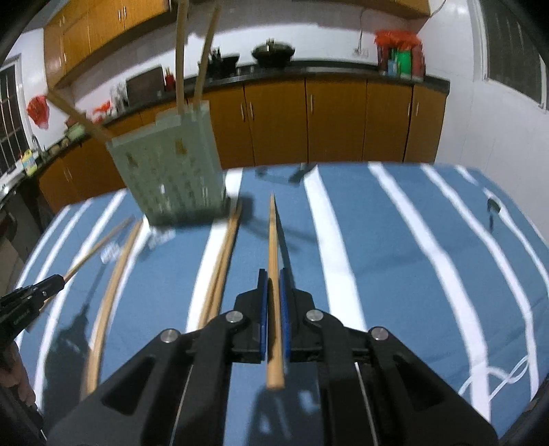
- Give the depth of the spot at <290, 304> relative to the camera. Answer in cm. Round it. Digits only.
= 9
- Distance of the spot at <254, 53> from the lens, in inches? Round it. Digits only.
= 44
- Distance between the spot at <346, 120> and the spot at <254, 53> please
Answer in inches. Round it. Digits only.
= 32
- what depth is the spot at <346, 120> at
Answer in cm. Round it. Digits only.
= 123
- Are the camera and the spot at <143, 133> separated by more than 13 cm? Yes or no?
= yes
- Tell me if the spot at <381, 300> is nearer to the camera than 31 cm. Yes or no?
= yes
